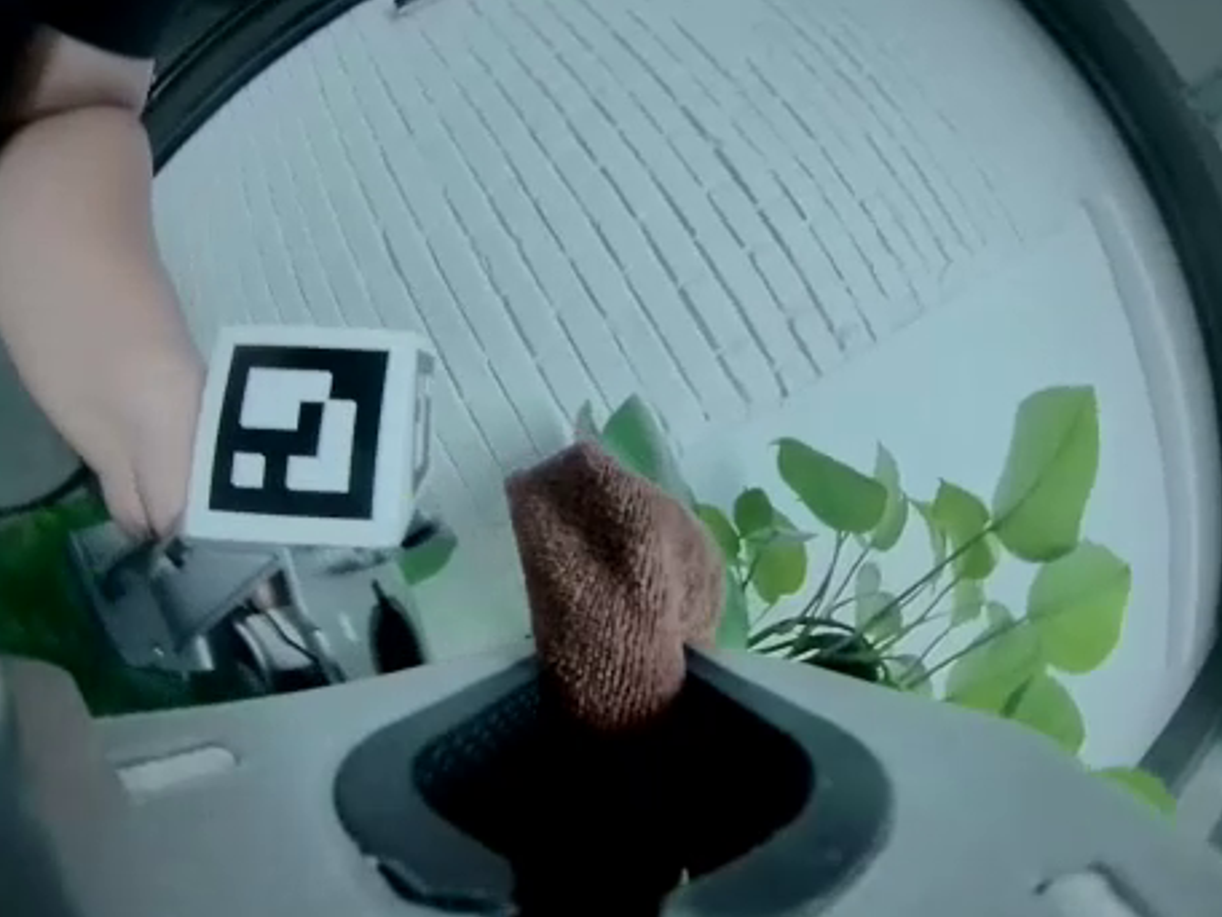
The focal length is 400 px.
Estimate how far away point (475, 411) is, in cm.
60.2
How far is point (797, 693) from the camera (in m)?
0.069
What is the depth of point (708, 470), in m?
0.603
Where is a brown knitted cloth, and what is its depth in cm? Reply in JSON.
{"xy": [615, 569], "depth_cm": 9.0}
